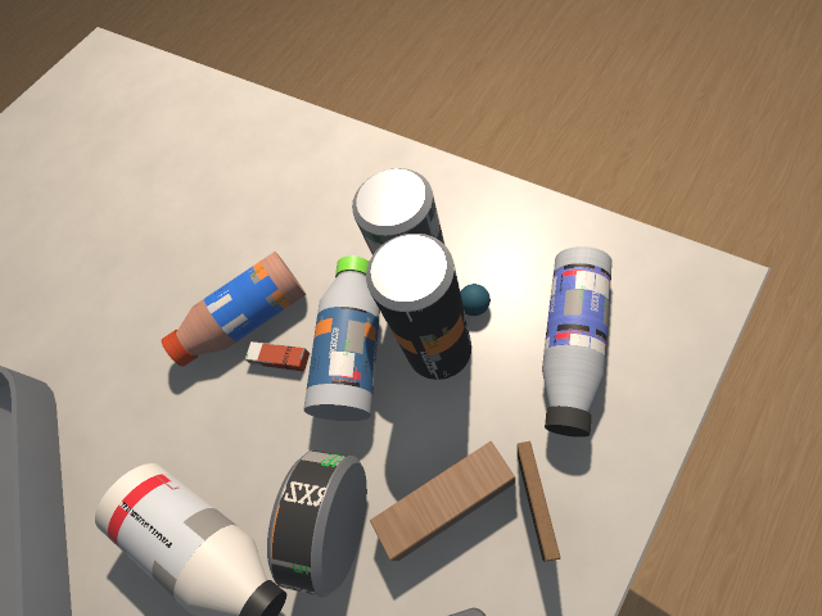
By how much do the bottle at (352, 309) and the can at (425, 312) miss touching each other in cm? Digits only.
2
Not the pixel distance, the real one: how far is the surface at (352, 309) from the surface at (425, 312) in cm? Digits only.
11
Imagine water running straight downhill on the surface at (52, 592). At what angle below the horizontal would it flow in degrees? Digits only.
90
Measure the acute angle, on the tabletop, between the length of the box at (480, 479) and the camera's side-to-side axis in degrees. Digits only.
30
